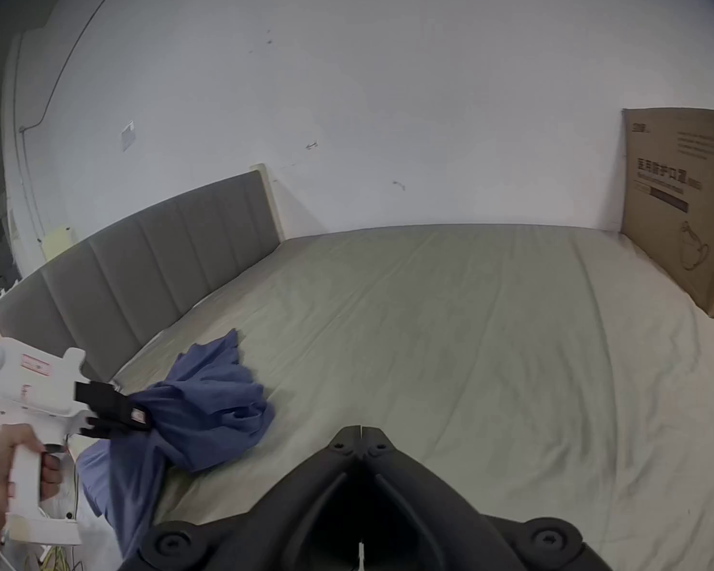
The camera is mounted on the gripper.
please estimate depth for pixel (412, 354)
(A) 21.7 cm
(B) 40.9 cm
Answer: (B)
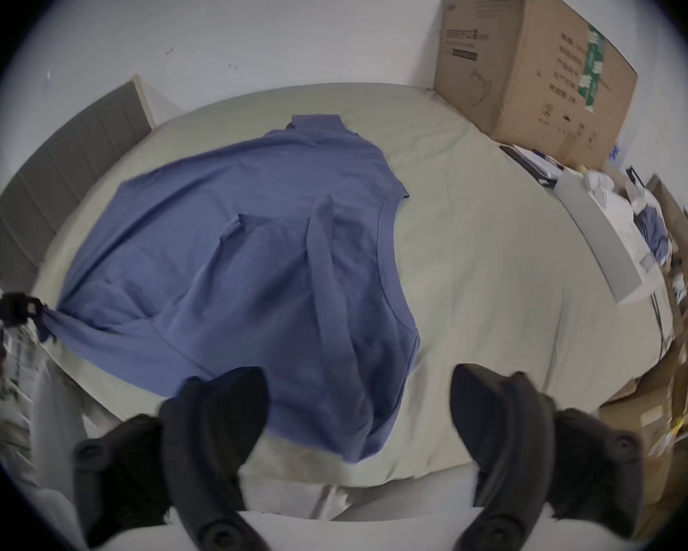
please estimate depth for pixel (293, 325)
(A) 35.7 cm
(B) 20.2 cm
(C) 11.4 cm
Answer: (B)
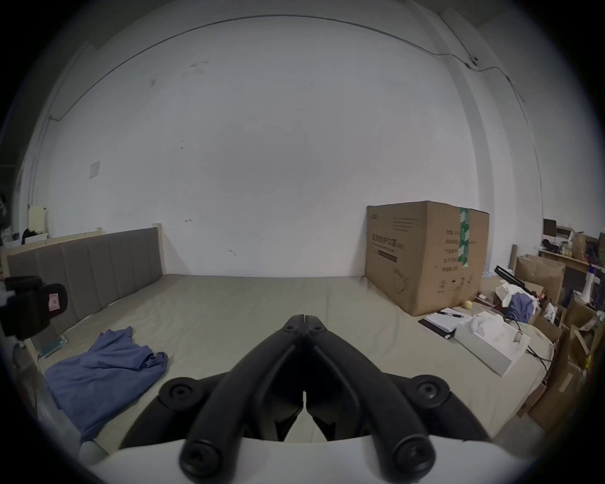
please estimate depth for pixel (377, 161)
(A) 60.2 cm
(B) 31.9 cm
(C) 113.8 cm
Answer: (C)
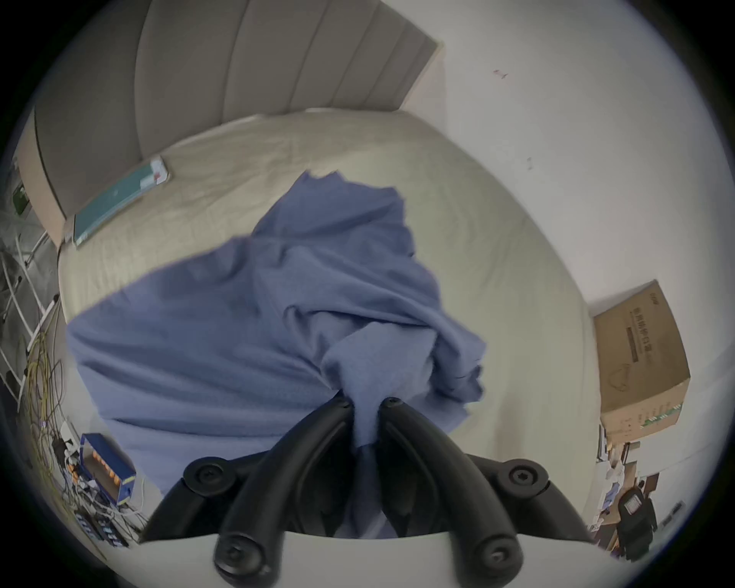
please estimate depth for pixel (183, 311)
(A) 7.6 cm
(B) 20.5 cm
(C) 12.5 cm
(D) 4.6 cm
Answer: (C)
